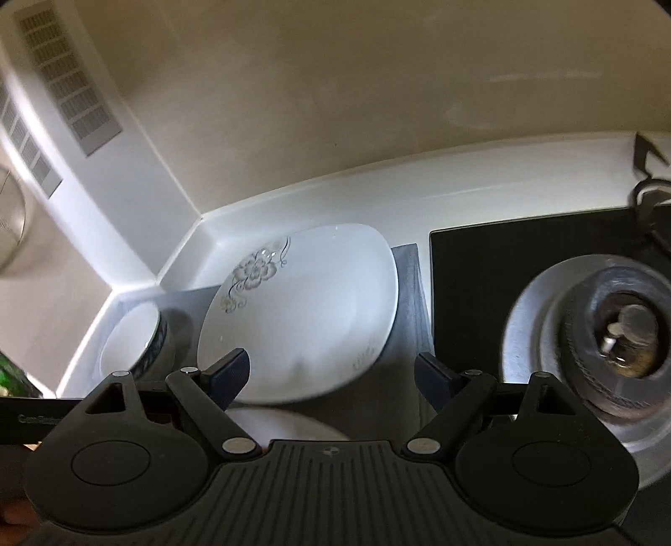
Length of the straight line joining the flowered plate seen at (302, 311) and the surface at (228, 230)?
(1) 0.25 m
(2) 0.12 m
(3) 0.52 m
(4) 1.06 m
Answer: 1
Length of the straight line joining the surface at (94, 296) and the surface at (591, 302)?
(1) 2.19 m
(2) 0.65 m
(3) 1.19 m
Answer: 2
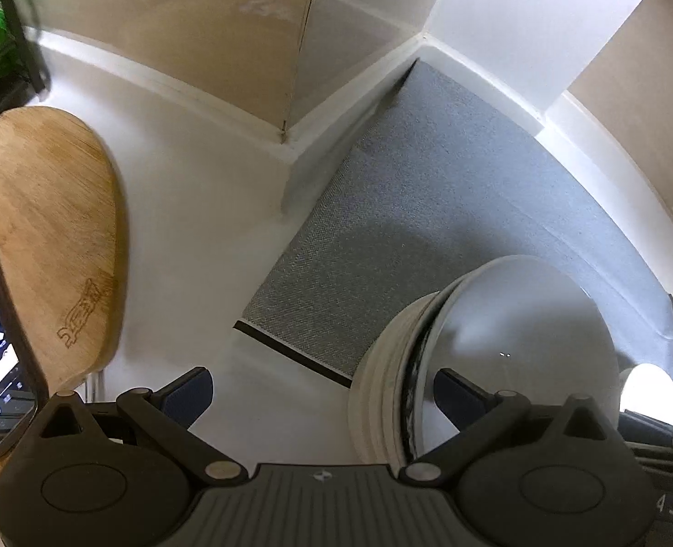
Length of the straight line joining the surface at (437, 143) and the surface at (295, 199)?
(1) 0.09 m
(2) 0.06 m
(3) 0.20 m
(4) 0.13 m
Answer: 4
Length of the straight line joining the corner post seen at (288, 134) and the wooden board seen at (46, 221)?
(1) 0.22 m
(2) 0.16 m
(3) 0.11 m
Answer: 2
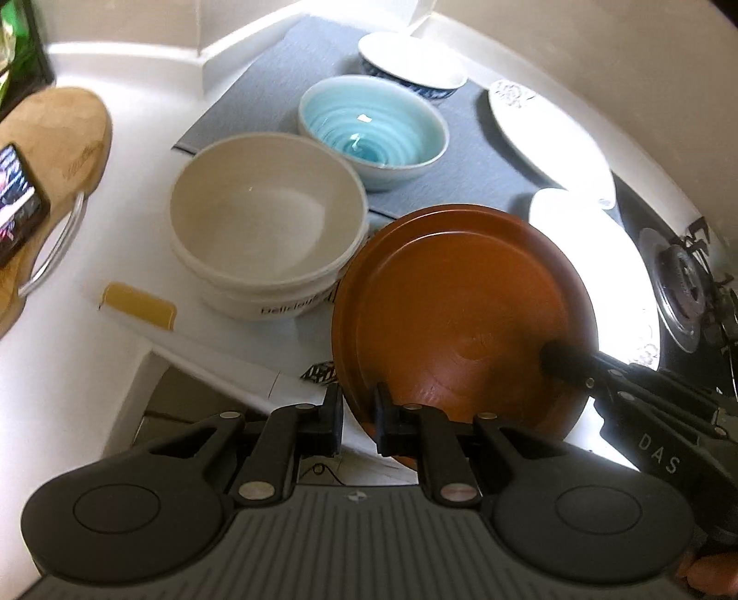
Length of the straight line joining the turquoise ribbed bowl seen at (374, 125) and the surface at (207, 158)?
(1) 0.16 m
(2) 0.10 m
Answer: 1
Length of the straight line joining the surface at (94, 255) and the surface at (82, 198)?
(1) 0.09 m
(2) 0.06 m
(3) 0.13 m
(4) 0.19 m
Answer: 2
